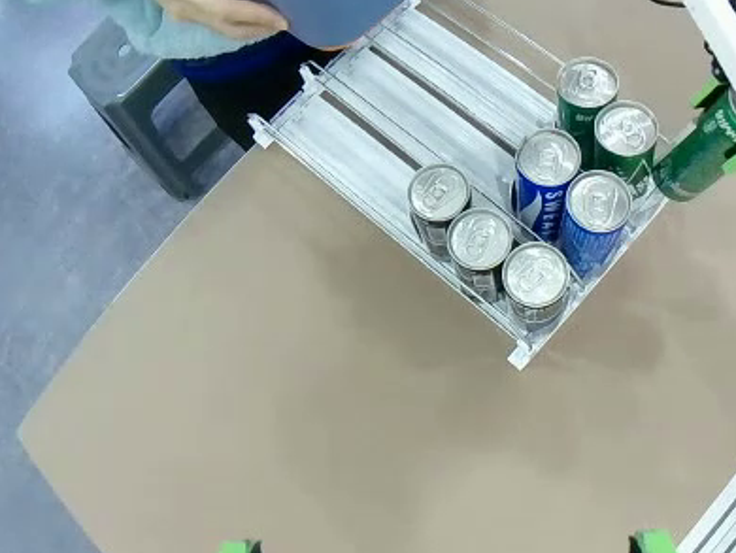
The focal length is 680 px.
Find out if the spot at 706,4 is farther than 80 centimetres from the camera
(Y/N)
N
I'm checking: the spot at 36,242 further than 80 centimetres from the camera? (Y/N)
Y
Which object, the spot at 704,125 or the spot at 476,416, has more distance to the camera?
spot at 476,416
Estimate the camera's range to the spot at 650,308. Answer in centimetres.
60.2
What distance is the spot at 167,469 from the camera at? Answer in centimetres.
65.6
